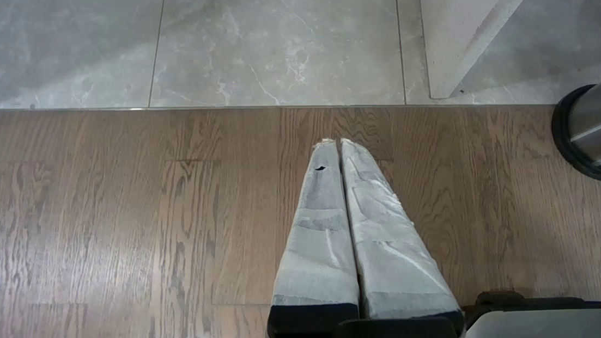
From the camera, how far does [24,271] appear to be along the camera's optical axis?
0.765m

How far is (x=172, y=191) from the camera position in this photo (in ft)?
2.619

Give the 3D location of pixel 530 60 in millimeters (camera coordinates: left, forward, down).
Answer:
(-568, 860, -267)

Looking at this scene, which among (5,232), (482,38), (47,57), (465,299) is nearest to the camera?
(482,38)

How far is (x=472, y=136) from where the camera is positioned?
2.668ft

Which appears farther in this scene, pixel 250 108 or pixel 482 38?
pixel 250 108

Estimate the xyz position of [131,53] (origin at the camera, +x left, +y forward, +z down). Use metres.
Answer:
(0.428, 0.903, -0.293)

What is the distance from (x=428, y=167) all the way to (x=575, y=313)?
1.283ft

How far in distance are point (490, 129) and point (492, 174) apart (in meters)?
0.108

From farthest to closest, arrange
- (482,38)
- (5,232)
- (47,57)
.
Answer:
(47,57)
(5,232)
(482,38)

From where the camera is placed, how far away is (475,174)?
2.589ft

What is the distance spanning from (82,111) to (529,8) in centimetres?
115.2

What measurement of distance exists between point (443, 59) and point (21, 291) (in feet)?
3.345

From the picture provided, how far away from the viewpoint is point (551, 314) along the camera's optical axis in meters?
0.474

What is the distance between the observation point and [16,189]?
0.812 metres

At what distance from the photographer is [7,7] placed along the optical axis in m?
0.951

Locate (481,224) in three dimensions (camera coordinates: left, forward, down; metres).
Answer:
(-0.393, 0.759, 0.121)

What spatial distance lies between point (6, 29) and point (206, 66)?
54.3 cm

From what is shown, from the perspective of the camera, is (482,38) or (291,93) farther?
(291,93)

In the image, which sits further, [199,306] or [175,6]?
[175,6]

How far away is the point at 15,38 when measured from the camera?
3.032 feet

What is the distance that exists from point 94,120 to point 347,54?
2.074 feet

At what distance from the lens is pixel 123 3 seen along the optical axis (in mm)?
947
